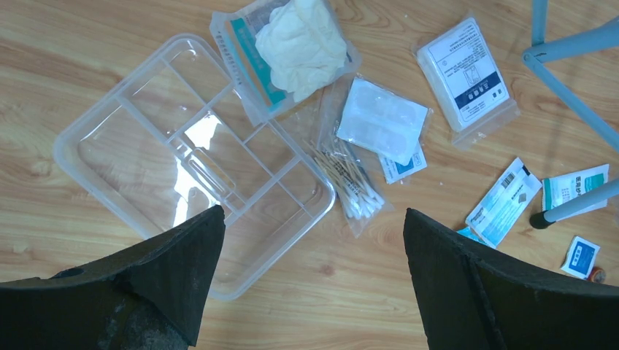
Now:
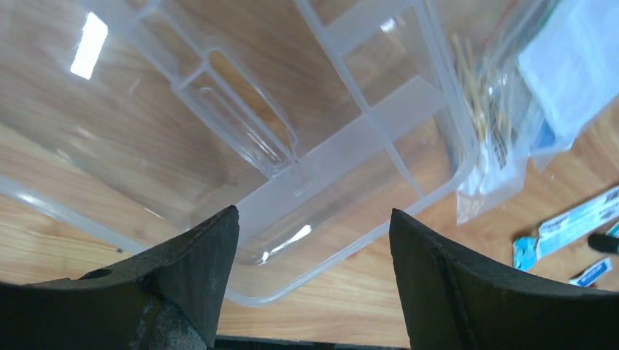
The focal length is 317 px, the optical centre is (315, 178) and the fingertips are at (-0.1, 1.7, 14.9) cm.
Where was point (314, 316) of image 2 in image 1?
[329, 336]
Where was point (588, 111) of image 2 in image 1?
[408, 145]
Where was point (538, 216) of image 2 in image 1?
[460, 214]
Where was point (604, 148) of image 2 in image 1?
[462, 155]
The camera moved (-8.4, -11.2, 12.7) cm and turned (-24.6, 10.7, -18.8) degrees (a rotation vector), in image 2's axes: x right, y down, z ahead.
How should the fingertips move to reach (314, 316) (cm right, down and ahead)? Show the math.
In image 1: (329, 336)
Lens distortion: small
With the camera's turn undone = (329, 336) rotated by (24.6, -10.7, 18.8) degrees = (245, 179)
Disparity in y = 179 - 316 = -137 px
Pixels from centre = 179 - 178 = 1 px
Depth = (focal length * move down - pixels from centre * move ahead) / disparity = (317 * (-11.2) - 1 * 12.7) / (-137) = (-3550.4 - 12.7) / (-137) = -3563.1 / (-137) = 26.0 cm
Right of the camera = (x - centre x) * depth / focal length = (314 - 315) * 26.0 / 317 = -0.1 cm
Down from the camera = (y - centre y) * depth / focal length = (316 - 178) * 26.0 / 317 = 11.3 cm
Offset = (right, down, depth) - fingertips = (-0.1, 11.3, 26.0) - (-0.1, 1.7, 14.9) = (0.0, 9.6, 11.1) cm
Would closing now pinch that exact spot? no
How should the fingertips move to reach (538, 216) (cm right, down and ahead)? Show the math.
In image 1: (460, 214)
Lens distortion: small
With the camera's turn undone = (460, 214) rotated by (24.6, -10.7, 18.8) degrees = (399, 113)
Disparity in x = 399 - 538 = -139 px
Pixels from centre = 399 - 315 = 84 px
Depth = (focal length * move right - pixels from centre * move ahead) / disparity = (317 * (-8.4) - 84 * 12.7) / (-139) = (-2662.8 - 1066.8) / (-139) = -3729.6 / (-139) = 26.8 cm
Right of the camera: about 19.1 cm
Down from the camera: about 3.3 cm
Offset = (right, down, depth) - fingertips = (19.1, 3.3, 26.8) - (-0.1, 1.7, 14.9) = (19.2, 1.6, 11.9) cm
Would closing now pinch that exact spot? no
